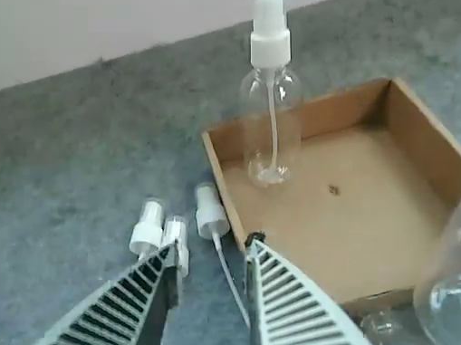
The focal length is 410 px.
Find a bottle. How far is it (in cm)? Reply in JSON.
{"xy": [271, 92], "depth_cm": 25.2}
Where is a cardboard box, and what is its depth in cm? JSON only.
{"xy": [383, 175], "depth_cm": 30.6}
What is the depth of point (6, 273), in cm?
31.4
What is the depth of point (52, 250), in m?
0.320
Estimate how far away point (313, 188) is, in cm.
31.0
